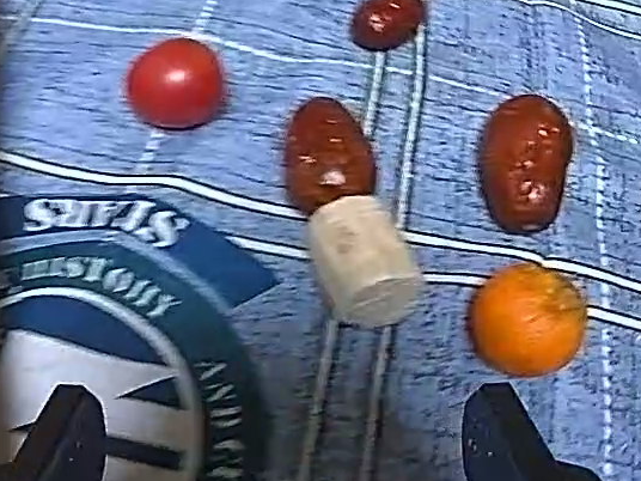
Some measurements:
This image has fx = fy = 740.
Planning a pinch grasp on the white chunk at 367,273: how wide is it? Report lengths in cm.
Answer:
Something like 2.6 centimeters.
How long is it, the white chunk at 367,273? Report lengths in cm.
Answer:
Approximately 3.8 centimeters.
